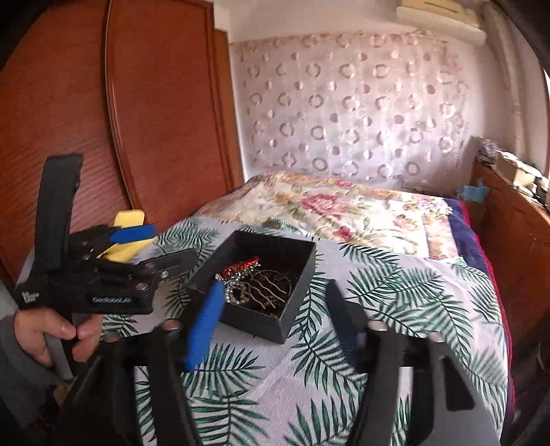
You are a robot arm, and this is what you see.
Question: Guess how far the spot at pixel (x=302, y=339) is from the lens.
Answer: In this image, the depth of the spot at pixel (x=302, y=339) is roughly 8.6 in.

Question: Guess how far the spot at pixel (x=185, y=137) is from the lens.
Answer: In this image, the depth of the spot at pixel (x=185, y=137) is roughly 39.4 in.

Question: Guess how far the spot at pixel (x=261, y=93) is from the lens.
Answer: In this image, the depth of the spot at pixel (x=261, y=93) is roughly 72.4 in.

